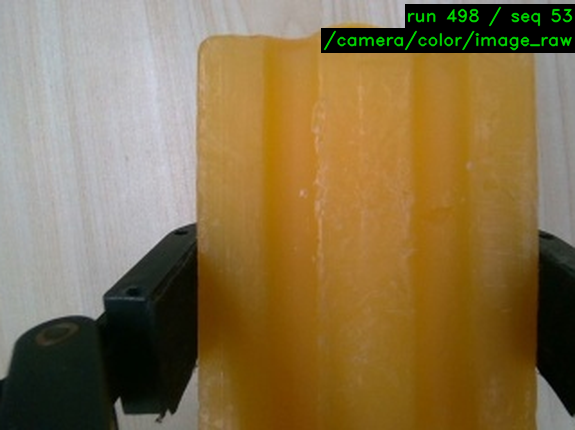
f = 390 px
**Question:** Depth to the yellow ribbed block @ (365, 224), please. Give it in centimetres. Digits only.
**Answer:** 7.5

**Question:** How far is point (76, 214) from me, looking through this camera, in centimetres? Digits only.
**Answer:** 17.3

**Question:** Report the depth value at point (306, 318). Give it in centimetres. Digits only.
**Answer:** 7.6

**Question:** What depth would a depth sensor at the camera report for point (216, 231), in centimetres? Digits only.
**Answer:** 7.9

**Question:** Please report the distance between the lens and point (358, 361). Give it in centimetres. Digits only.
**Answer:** 7.5

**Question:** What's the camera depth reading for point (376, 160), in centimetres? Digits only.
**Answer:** 7.5

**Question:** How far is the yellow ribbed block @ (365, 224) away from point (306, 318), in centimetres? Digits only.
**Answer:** 2.2

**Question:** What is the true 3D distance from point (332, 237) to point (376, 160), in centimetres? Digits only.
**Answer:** 1.7

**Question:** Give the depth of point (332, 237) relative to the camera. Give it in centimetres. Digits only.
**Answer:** 7.6

